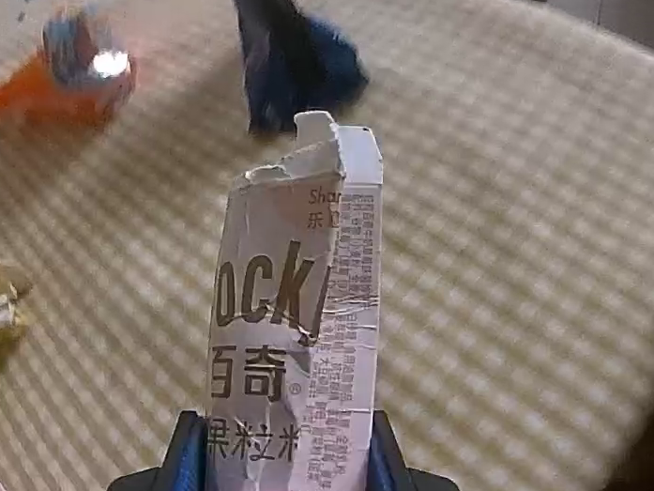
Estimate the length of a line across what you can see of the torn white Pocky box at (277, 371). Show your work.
Physical size ≈ 3.2 cm
Endpoints: (208, 368), (377, 376)
Size in pixels = √((377 - 208)² + (376 - 368)²) = 169 px
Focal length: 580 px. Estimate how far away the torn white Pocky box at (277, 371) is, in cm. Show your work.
Distance from the camera = focal length · physical size / size in pixels = 580 · 3.2 / 169 = 11.0 cm
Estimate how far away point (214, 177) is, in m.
0.266
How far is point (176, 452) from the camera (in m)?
0.102
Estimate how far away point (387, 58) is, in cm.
26.6
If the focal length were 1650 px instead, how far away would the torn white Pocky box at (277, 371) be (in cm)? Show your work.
Distance from the camera = focal length · physical size / size in pixels = 1650 · 3.2 / 169 = 31.2 cm
